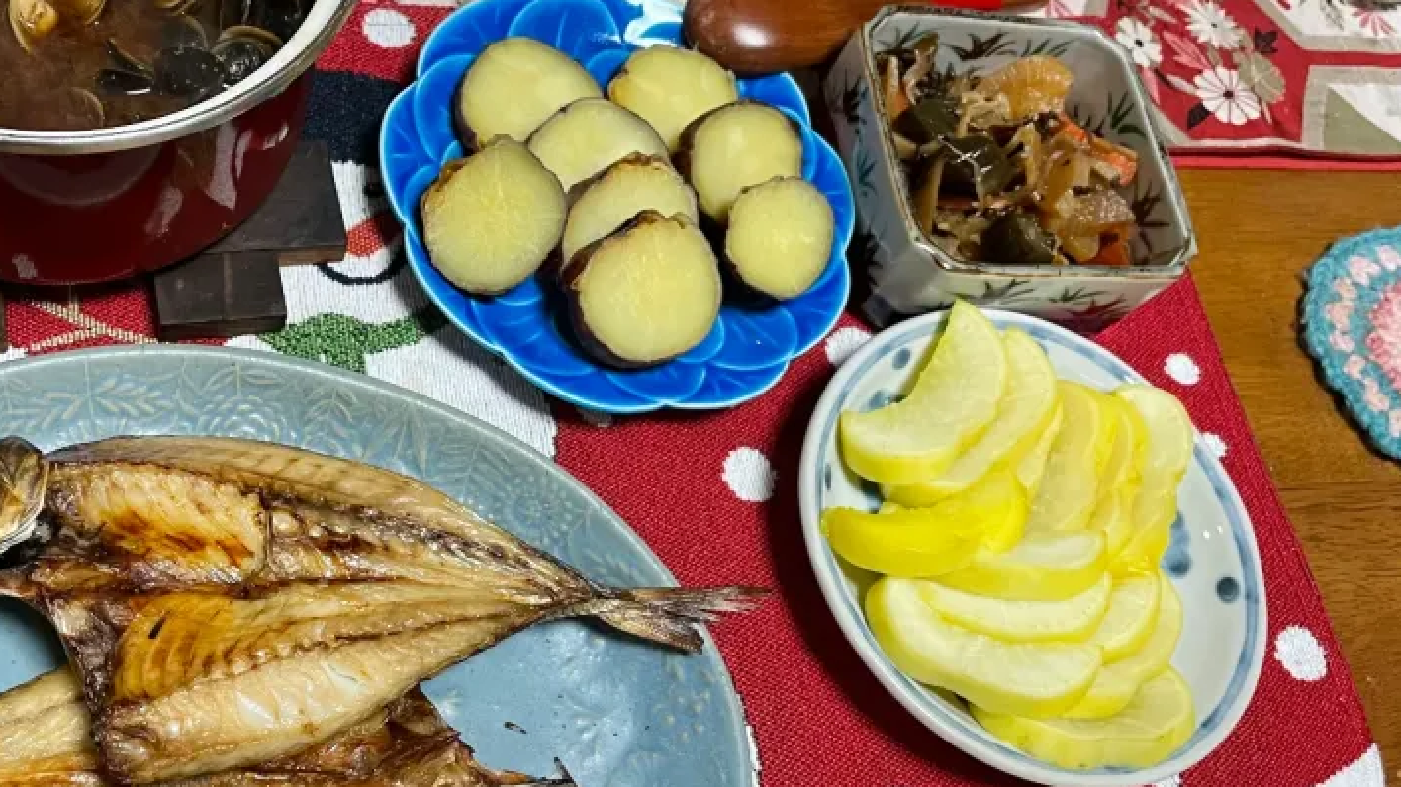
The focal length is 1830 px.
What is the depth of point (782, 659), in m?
0.52
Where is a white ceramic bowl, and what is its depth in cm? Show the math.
Pixel: (1188, 560)
Edge pixels: (816, 410), (1251, 687)
Span in the image = √((1251 − 816)² + (687 − 410)²) = 516 px
True span ≈ 14.9 cm
Depth = focal length × true span / span in the image = 1830 × 14.9 / 516 = 52.8 cm
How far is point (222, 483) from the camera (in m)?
0.47
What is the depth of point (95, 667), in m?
0.44
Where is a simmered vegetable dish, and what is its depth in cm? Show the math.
Pixel: (1006, 163)
Edge pixels: (879, 70), (1128, 254)
Span in the image = √((1128 − 879)² + (254 − 70)²) = 310 px
True span ≈ 9.6 cm
Depth = focal length × true span / span in the image = 1830 × 9.6 / 310 = 56.7 cm
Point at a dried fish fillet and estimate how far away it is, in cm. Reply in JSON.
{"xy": [252, 588], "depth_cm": 46.3}
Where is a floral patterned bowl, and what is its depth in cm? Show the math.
Pixel: (531, 305)
Edge pixels: (436, 32), (764, 388)
Span in the image = √((764 − 436)² + (388 − 32)²) = 484 px
True span ≈ 14.3 cm
Depth = focal length × true span / span in the image = 1830 × 14.3 / 484 = 54.1 cm
